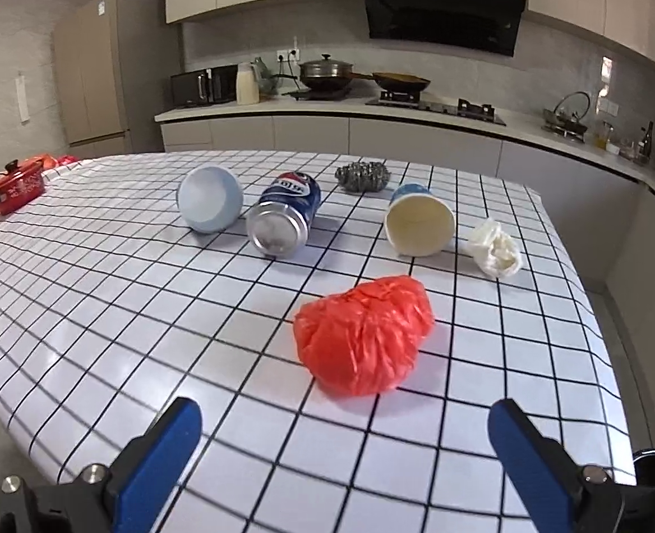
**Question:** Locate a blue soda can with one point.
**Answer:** 287,214

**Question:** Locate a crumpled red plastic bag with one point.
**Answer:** 364,334

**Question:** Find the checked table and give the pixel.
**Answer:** 128,313

